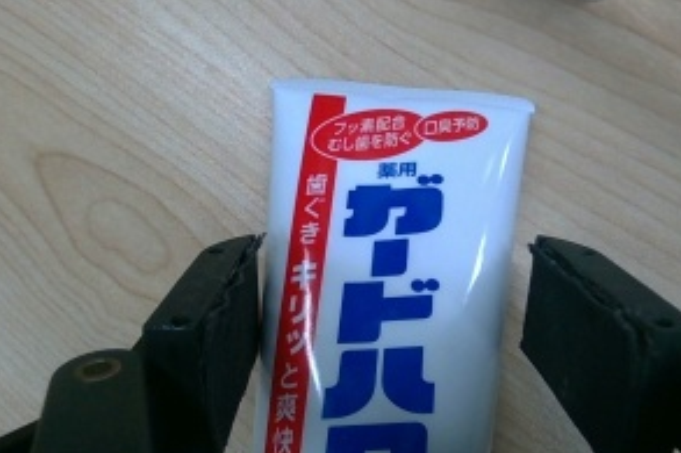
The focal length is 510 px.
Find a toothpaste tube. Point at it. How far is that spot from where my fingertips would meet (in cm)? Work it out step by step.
Where the fingertips would meet: pixel (390, 268), depth ≈ 11.2 cm
Toothpaste tube: pixel (396, 159), depth ≈ 10.8 cm
Forward = object depth - fingertip depth = 10.8 - 11.2 = -0.4 cm
Right of the fingertips ≈ 0.1 cm
Down from the fingertips ≈ -2.4 cm
Distance = √(forward² + right² + down²) = √((-0.4)² + 0.1² + (-2.4)²) = 2.4 cm
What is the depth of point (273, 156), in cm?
11.7
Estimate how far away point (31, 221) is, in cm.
12.6
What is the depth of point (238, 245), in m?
0.092
